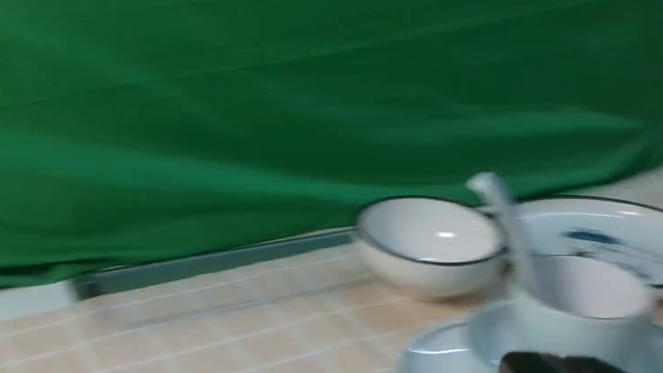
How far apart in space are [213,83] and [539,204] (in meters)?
0.328

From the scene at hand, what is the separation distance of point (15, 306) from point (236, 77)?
0.821ft

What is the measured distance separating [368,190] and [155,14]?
263mm

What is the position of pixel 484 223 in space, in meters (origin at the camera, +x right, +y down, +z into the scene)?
(0.119, 0.029, 0.649)

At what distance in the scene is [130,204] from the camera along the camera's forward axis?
2.109 feet

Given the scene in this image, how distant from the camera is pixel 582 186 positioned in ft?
2.873

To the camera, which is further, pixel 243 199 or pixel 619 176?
pixel 619 176

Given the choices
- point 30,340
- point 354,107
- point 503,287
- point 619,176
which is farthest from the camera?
point 619,176

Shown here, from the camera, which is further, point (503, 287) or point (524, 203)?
point (524, 203)

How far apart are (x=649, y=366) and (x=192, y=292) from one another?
0.318 meters

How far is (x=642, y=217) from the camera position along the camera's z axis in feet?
2.490

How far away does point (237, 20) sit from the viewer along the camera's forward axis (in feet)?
2.111

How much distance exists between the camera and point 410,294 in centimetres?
61.8

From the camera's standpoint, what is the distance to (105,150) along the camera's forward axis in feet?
2.044

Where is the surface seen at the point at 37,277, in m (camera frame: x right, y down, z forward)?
(-0.231, 0.072, 0.617)

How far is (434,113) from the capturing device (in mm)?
770

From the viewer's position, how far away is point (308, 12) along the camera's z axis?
0.670m

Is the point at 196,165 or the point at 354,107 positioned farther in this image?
the point at 354,107

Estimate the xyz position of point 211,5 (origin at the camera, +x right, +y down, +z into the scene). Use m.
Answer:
(-0.094, -0.142, 0.628)

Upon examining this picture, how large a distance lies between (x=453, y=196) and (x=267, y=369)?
34.4 centimetres

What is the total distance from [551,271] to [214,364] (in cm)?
21.9

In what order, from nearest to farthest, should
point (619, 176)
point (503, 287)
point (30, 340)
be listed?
point (30, 340), point (503, 287), point (619, 176)

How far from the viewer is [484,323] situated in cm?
50.5
